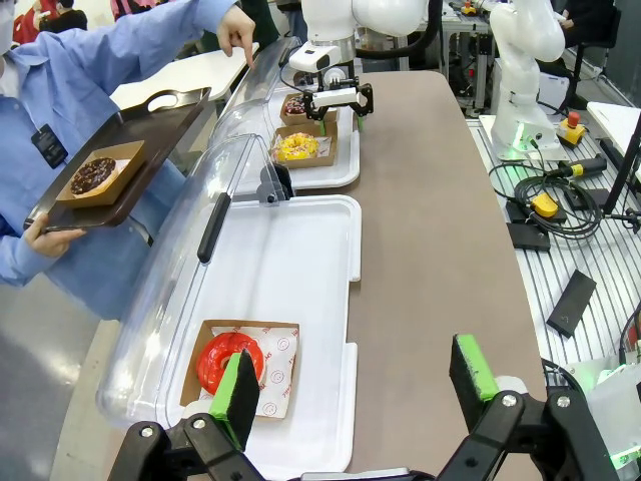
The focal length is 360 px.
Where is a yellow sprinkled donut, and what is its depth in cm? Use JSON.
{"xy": [298, 145], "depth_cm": 78.3}
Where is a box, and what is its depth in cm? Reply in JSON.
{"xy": [312, 129], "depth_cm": 83.4}
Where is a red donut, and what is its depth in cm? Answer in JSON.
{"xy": [216, 353], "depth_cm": 44.0}
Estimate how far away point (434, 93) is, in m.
0.980
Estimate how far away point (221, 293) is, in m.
0.525
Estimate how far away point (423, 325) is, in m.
0.487
